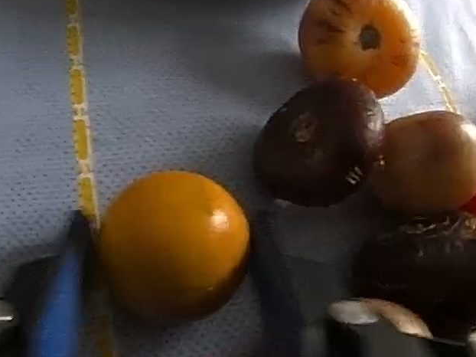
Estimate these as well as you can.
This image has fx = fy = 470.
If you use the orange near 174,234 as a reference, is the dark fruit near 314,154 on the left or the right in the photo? right
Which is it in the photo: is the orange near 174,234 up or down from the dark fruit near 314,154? down
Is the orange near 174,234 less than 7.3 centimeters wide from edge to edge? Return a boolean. True
